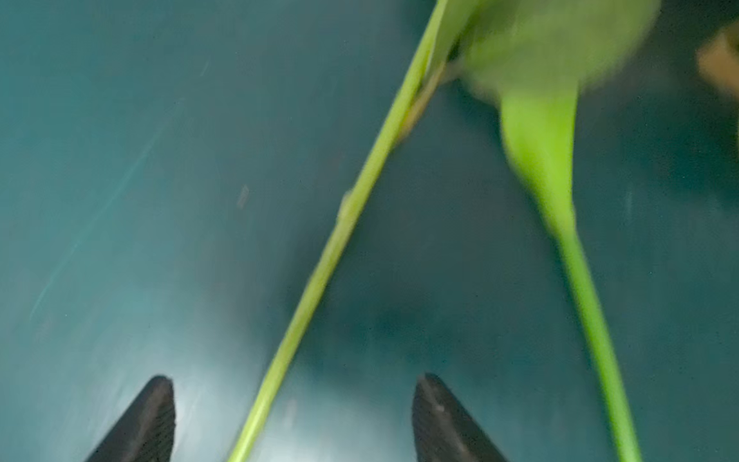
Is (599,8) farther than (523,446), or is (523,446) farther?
(523,446)

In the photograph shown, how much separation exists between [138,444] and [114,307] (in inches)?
2.98

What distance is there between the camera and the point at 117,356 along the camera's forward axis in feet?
0.44

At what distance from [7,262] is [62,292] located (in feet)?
0.08

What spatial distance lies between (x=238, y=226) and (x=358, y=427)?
0.07 meters

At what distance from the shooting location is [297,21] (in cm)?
13.6

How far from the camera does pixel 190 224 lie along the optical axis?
13.6 cm

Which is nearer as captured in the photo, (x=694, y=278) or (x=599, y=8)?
(x=599, y=8)

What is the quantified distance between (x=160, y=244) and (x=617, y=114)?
0.14m

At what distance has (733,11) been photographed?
0.14 metres

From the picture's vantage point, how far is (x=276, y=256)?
13.7 centimetres

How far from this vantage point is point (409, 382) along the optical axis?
13.8cm

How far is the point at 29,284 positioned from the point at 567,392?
0.17 meters

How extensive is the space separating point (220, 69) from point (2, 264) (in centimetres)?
10.0

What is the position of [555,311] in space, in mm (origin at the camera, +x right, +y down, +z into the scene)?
(51, 20, 139)

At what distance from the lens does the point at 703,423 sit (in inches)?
5.53

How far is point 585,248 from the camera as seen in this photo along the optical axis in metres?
0.14

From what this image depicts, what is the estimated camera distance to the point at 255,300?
0.14m

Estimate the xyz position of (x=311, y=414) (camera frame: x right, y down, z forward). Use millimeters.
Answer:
(-19, 51, 138)

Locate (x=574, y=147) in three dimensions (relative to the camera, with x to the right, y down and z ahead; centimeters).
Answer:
(5.9, -2.4, 13.9)
